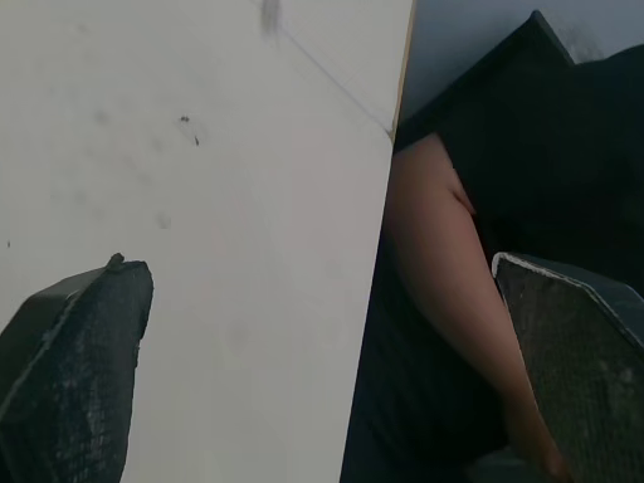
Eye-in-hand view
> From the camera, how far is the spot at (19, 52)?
Depth: 18.8 centimetres.
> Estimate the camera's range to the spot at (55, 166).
Roughly 18.3 centimetres from the viewpoint.
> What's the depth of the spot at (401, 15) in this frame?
Estimated at 48.5 centimetres.
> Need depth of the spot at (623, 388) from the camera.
About 6.8 centimetres from the camera.
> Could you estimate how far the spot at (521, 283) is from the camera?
The spot at (521, 283) sits about 9.6 centimetres away.
